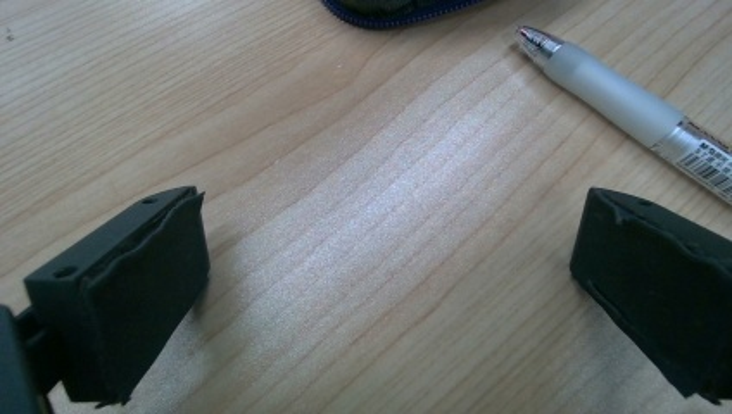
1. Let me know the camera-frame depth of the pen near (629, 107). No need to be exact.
11 centimetres
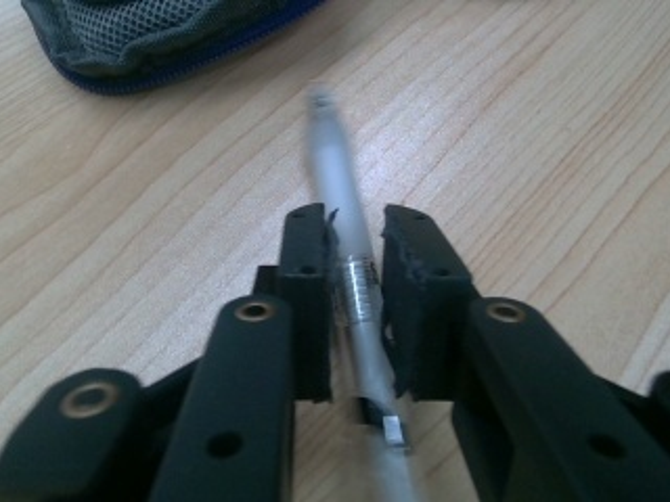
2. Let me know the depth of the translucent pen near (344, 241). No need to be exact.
10 centimetres
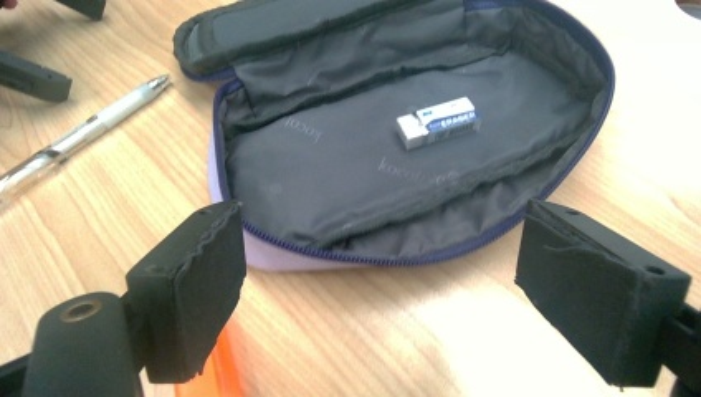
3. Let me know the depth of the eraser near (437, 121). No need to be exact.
20 centimetres
